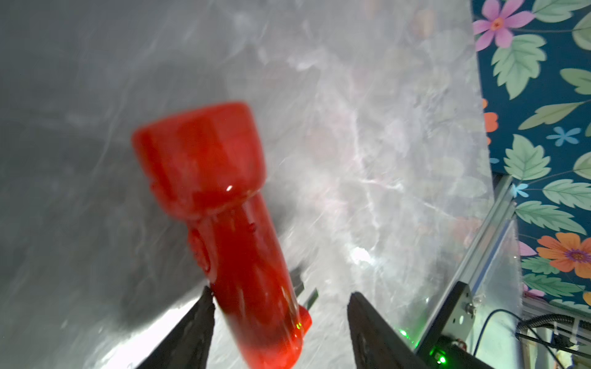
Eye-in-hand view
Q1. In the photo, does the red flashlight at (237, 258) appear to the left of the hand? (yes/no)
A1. yes

